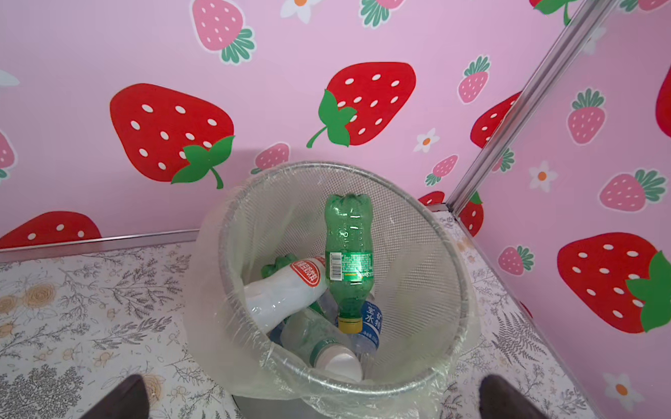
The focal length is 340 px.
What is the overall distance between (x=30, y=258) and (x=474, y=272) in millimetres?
856

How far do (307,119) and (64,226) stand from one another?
1.469 feet

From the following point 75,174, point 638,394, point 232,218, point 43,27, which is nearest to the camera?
point 232,218

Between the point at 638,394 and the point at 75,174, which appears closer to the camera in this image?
the point at 75,174

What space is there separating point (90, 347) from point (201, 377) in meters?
0.162

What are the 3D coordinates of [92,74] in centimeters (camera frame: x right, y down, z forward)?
(-31.4, -16.3, 41.6)

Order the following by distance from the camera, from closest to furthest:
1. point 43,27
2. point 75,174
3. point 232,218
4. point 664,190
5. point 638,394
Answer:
1. point 232,218
2. point 43,27
3. point 75,174
4. point 664,190
5. point 638,394

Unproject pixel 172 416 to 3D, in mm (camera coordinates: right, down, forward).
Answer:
(-222, 260, 455)

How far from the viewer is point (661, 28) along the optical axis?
0.570 meters

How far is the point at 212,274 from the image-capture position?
0.985 ft

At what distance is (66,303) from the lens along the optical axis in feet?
1.641

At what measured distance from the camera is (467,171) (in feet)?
2.958

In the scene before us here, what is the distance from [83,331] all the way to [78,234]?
0.575ft

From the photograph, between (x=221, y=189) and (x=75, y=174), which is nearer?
(x=75, y=174)

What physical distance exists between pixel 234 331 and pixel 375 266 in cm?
26.2

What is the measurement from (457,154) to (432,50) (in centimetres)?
30.9

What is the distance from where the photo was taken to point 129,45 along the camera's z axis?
0.410 metres

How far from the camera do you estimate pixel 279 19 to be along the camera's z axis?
1.504ft

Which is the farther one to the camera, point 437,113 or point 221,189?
point 437,113

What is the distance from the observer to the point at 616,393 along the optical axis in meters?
0.680

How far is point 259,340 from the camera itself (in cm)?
26.5

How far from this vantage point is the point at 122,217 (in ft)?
1.920

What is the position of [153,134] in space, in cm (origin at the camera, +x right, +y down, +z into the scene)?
(-28.1, -10.8, 50.3)
